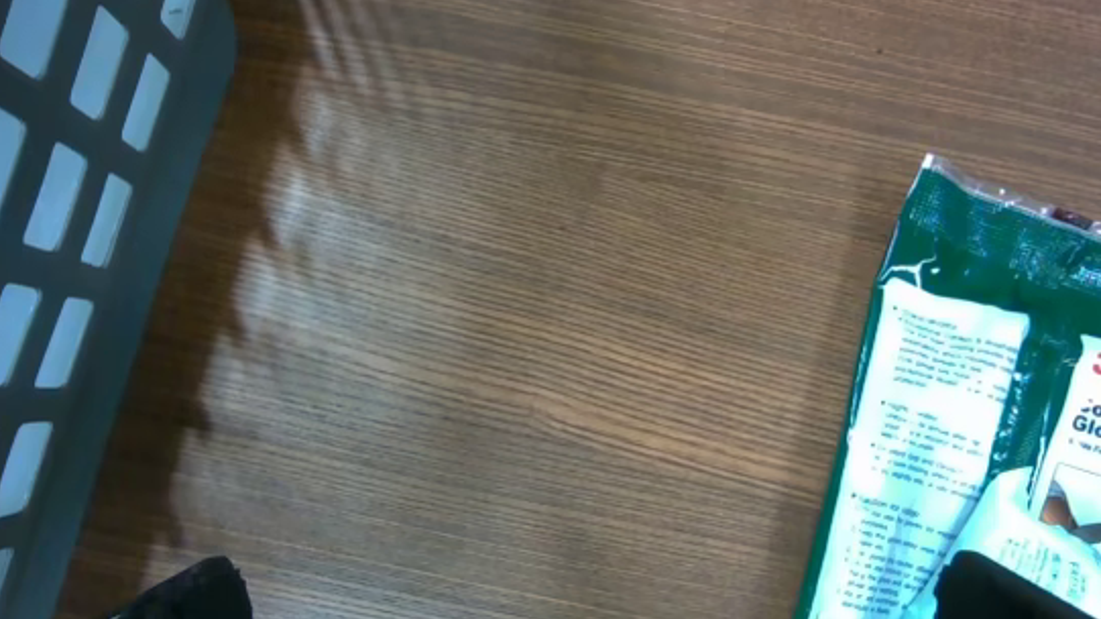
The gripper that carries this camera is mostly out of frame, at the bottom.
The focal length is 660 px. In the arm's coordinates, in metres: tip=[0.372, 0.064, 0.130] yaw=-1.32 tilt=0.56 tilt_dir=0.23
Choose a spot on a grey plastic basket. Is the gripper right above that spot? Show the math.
Grey plastic basket: at (43, 237)
Where the gripper would land: (585, 495)
Error right in the image ≈ -0.138 m
Error up in the image ≈ 0.070 m
Image right, in the arm's axes = (cos(yaw), sin(yaw)) = (cos(-1.32), sin(-1.32)) = (0.248, -0.969)
Image up, in the arm's axes = (-sin(yaw), cos(yaw)) = (0.969, 0.248)
Move = error right · image right + error up · image up = -0.138 · (0.248, -0.969) + 0.070 · (0.969, 0.248) = (0.034, 0.151) m
Goal = tip + move = (0.372, 0.064) + (0.034, 0.151) = (0.406, 0.215) m
Length of the move = √(0.034² + 0.151²) = 0.155 m
Lined up (within 0.02 m)? 0.155 ≥ 0.02, so no
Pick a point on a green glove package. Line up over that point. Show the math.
Green glove package: at (1040, 481)
Where the gripper would land: (585, 495)
Error right in the image ≈ 0.159 m
Error up in the image ≈ 0.006 m
Image right, in the arm's axes = (cos(yaw), sin(yaw)) = (cos(-1.32), sin(-1.32)) = (0.248, -0.969)
Image up, in the arm's axes = (-sin(yaw), cos(yaw)) = (0.969, 0.248)
Move = error right · image right + error up · image up = 0.159 · (0.248, -0.969) + 0.006 · (0.969, 0.248) = (0.045, -0.153) m
Goal = tip + move = (0.372, 0.064) + (0.045, -0.153) = (0.417, -0.089) m
Length of the move = √(0.045² + (-0.153)²) = 0.159 m
Lined up already (within 0.02 m)? 0.159 ≥ 0.02, so no
